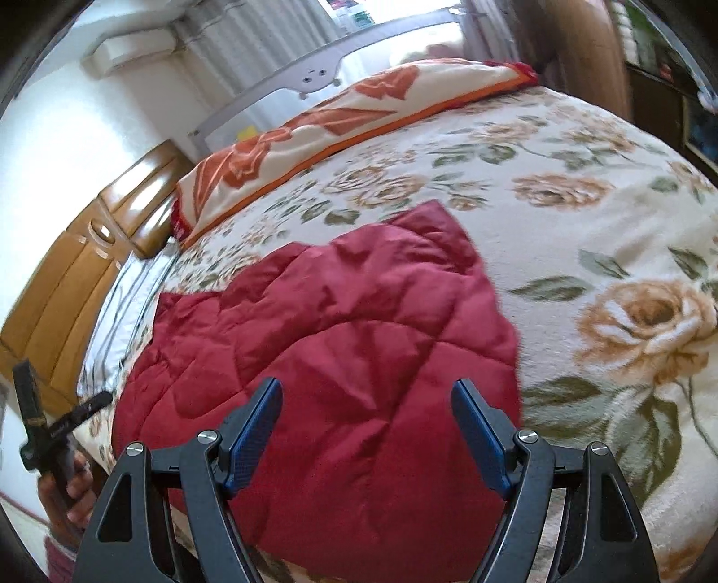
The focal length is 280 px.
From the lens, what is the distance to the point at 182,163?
1316 mm

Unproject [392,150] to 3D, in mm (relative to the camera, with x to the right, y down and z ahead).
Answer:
(70, -387, 600)

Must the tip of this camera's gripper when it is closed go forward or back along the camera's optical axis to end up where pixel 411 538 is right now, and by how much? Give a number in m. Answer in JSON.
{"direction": "back", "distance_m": 0.028}

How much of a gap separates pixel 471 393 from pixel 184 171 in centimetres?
192.4

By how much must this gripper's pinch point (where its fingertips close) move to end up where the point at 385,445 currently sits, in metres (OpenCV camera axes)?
(0.011, 0.039, 0.009)

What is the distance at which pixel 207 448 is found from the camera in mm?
63

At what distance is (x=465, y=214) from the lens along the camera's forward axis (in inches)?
13.75

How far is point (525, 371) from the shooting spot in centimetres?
18.8

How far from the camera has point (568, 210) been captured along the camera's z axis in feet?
0.876

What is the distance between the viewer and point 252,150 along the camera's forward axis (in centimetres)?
91.0

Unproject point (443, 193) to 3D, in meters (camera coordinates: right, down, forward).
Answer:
(0.126, -0.181, 0.400)

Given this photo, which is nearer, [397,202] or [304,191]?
[397,202]

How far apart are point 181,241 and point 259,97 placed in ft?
3.117

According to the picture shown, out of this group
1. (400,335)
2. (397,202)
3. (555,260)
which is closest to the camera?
(400,335)

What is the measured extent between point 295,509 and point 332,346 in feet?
0.351

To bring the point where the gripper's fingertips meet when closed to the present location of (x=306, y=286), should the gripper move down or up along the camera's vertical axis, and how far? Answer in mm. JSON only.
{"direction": "up", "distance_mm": 53}

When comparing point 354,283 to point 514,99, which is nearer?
point 354,283

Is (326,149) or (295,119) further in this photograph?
(295,119)

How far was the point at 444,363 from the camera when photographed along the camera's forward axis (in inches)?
6.06

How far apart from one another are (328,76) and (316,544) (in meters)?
1.641

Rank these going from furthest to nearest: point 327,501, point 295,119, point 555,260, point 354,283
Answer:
point 295,119
point 555,260
point 354,283
point 327,501

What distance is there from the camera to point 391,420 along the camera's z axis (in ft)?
0.478

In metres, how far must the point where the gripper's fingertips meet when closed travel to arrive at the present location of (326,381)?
0.041

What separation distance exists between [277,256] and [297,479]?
0.699 feet

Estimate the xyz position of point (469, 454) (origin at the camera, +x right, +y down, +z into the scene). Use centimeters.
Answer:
(5.2, 7.3, 11.6)

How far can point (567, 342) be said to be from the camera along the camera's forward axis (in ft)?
0.592

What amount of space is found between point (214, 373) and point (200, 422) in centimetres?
4.3
